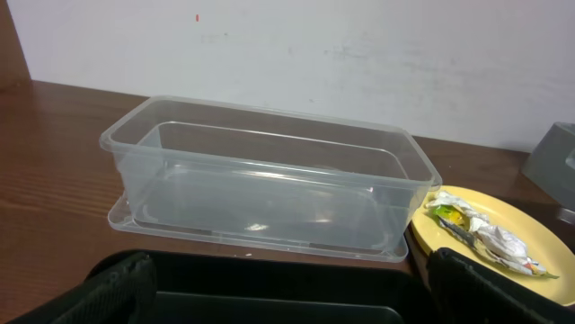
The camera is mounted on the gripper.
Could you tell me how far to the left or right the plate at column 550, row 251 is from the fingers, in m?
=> 0.307 metres to the right
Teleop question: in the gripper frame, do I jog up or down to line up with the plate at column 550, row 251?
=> down
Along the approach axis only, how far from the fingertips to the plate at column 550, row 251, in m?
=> 0.190 metres
